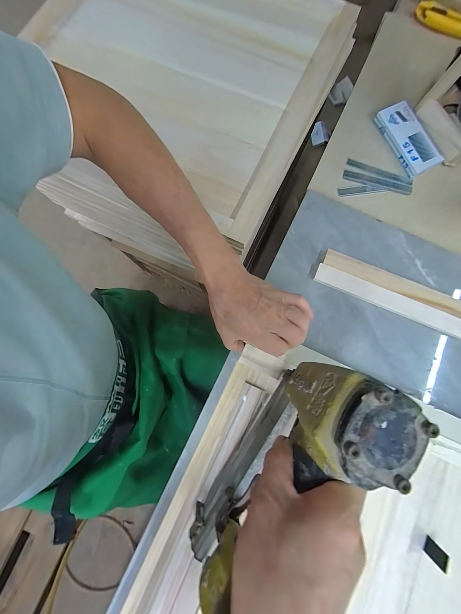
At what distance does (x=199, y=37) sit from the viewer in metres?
0.36

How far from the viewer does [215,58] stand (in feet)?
1.16

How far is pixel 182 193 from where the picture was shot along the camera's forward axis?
0.24m

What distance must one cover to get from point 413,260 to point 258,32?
45.3cm

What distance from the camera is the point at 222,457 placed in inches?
11.18

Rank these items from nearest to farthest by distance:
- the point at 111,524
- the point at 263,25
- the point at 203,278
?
1. the point at 203,278
2. the point at 263,25
3. the point at 111,524

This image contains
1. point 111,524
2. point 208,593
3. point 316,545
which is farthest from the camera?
point 111,524

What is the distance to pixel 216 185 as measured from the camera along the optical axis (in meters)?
0.31

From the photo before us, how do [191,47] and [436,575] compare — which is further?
[191,47]

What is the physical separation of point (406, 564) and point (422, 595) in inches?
1.40

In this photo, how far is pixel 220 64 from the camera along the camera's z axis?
356mm

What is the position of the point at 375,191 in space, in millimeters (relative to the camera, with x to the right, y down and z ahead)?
(242, -194, 371)

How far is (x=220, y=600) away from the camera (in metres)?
0.14

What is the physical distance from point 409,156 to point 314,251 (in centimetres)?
23.1

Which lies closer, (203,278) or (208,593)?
(208,593)

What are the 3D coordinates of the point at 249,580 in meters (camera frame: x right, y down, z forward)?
(0.010, 0.141, 0.114)

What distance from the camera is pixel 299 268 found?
1.126ft

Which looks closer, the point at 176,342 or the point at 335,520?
the point at 335,520

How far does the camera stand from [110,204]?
37.6 centimetres

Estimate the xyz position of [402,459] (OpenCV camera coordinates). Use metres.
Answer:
(0.100, 0.089, 0.129)

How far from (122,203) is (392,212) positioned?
443 millimetres

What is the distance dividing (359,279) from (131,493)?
1.598 ft

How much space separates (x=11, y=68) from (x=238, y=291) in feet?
0.84
